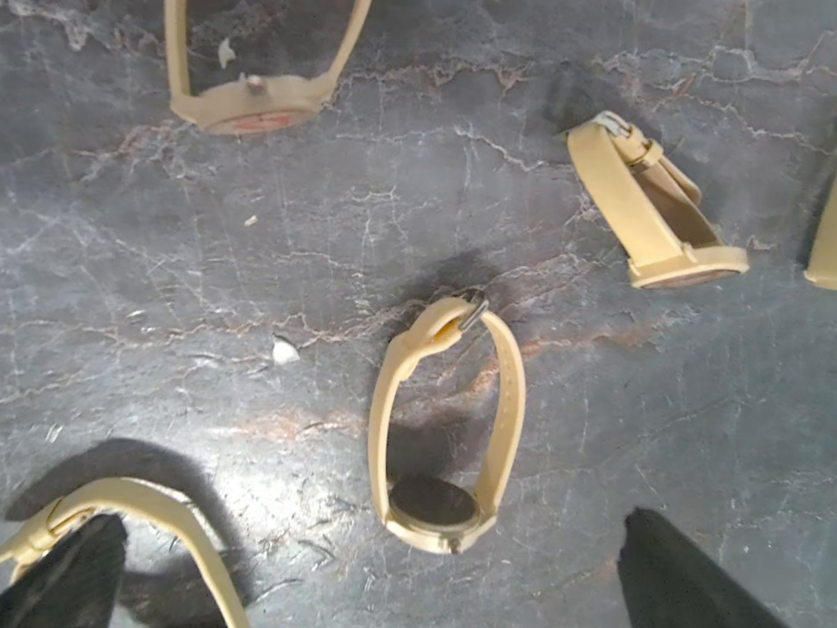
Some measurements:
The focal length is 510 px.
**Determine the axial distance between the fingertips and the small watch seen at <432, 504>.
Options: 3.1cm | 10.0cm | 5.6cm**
5.6cm

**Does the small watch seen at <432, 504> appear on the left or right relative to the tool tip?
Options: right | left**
right

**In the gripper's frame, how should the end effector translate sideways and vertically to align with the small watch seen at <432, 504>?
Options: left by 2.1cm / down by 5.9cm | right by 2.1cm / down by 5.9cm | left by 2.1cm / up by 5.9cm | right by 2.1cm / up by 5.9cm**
right by 2.1cm / down by 5.9cm

